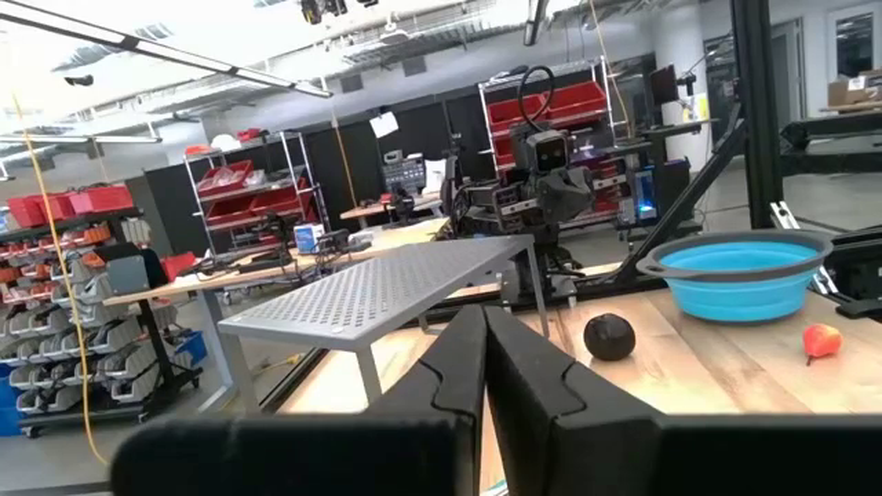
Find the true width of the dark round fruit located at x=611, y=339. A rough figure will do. 2 inches
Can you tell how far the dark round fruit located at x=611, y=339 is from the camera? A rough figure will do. 21 inches
